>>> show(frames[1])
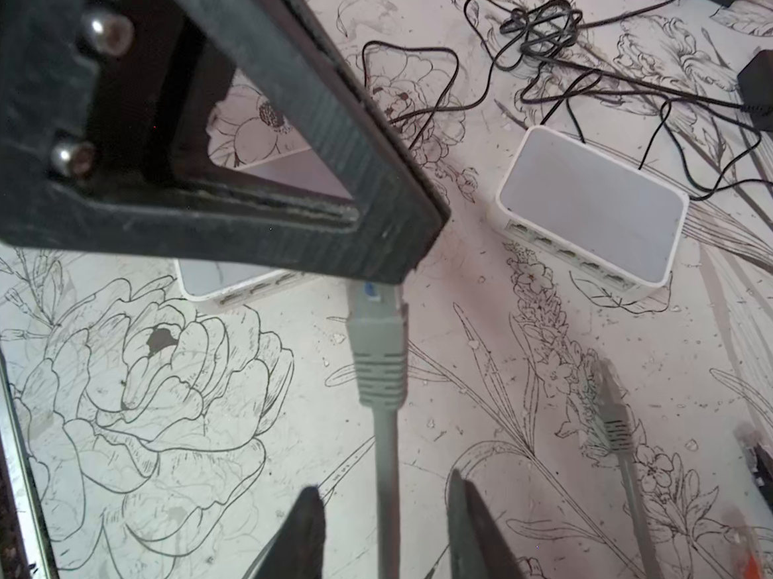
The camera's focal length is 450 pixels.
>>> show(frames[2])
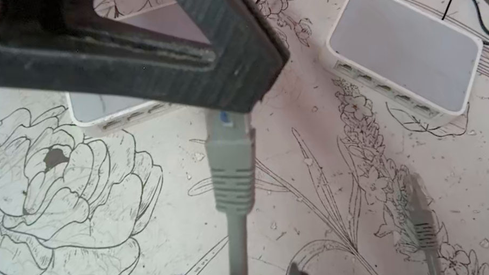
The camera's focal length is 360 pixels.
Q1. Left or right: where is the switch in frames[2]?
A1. right

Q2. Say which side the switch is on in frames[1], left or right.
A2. right

